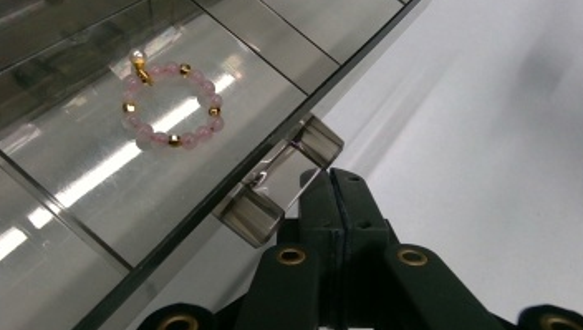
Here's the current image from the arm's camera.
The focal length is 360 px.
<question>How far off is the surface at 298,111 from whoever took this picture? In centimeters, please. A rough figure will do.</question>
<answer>The depth is 15 centimeters.</answer>
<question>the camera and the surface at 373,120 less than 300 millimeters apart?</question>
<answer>Yep</answer>
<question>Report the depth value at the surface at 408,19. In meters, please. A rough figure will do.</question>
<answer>0.20 meters.</answer>
